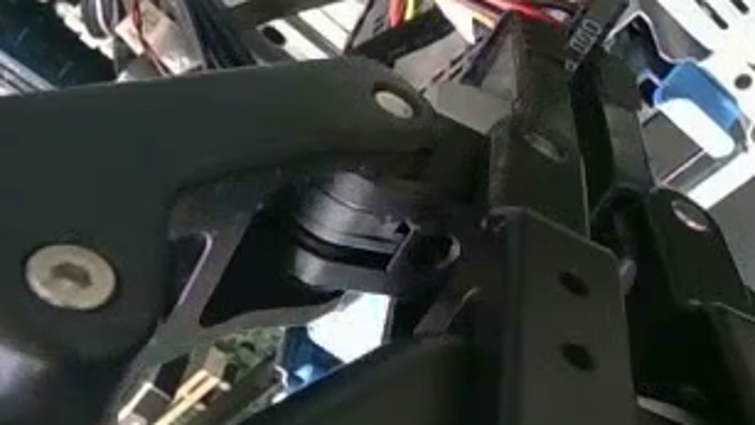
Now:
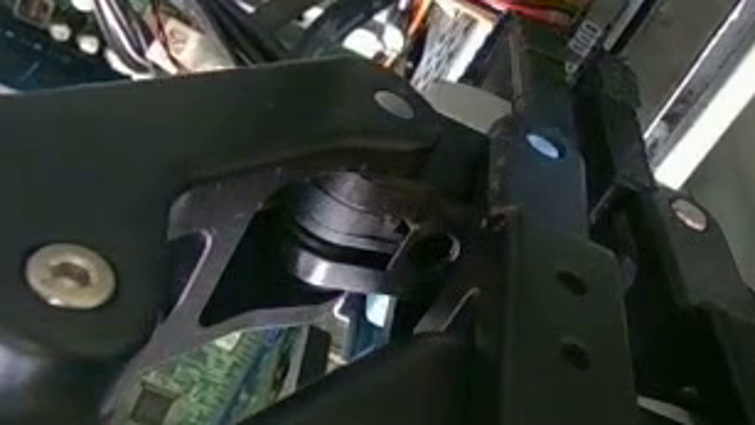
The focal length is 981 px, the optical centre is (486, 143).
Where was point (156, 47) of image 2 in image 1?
[126, 24]
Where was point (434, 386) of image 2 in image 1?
on the gripper
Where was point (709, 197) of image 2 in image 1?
hidden
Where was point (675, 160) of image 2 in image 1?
hidden
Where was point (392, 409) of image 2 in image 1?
on the gripper
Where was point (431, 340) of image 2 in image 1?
on the gripper
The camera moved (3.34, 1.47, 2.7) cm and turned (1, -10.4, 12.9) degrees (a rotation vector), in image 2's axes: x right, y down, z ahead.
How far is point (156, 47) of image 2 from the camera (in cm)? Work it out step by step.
In image 1: (126, 24)
Lens distortion: small
Without the rotation = (126, 24) rotated by (-1, 10.4, -12.9) degrees = (302, 106)
Shift in x = 302 - 156 = 146 px
Pixels from centre = 302 - 486 = -184 px
Depth = (focal length * move right - pixels from centre * move ahead) / shift = (981 * 3.34 - (-184) * 2.7) / 146 = (3276.54 - (-496.8)) / 146 = 3773.34 / 146 = 25.8 cm
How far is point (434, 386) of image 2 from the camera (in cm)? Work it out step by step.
In image 1: it moves with the camera, so can't triangulate
Depth ~ 8.0 cm
